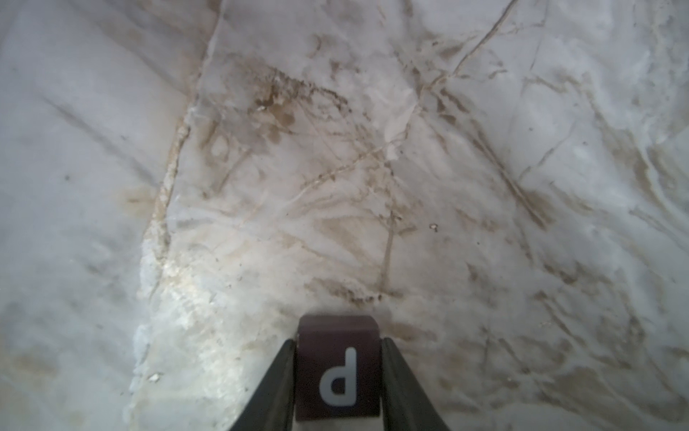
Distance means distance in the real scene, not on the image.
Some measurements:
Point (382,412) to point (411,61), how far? approx 0.144 meters
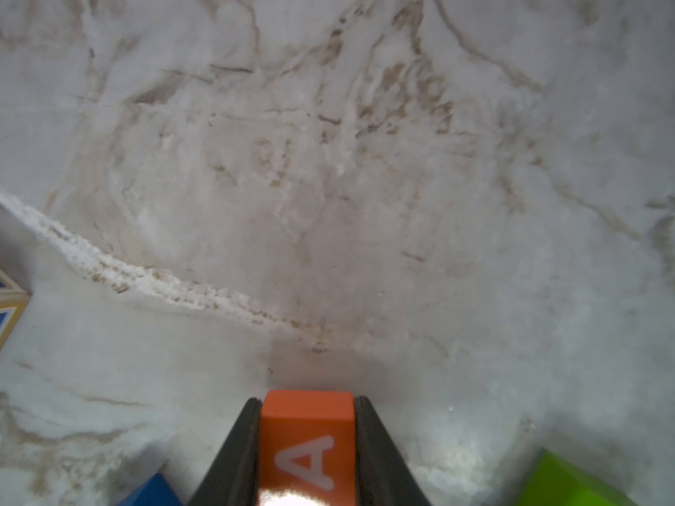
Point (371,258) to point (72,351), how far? approx 0.124 meters
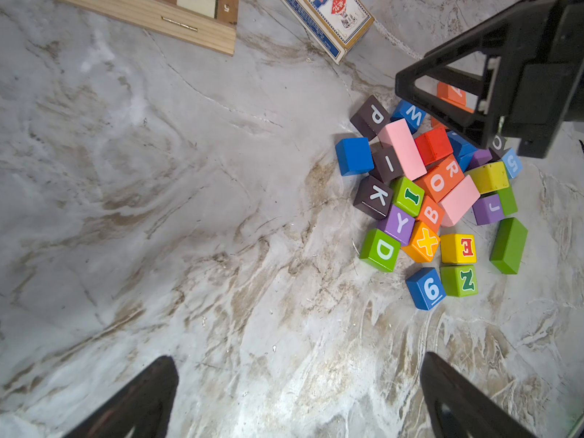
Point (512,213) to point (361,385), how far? approx 0.264 meters
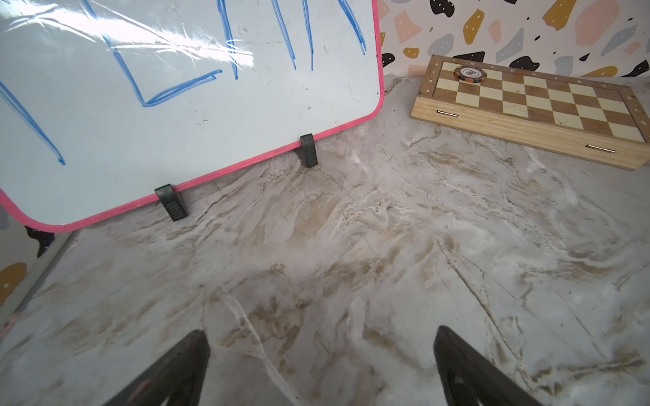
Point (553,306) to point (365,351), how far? approx 0.143 meters
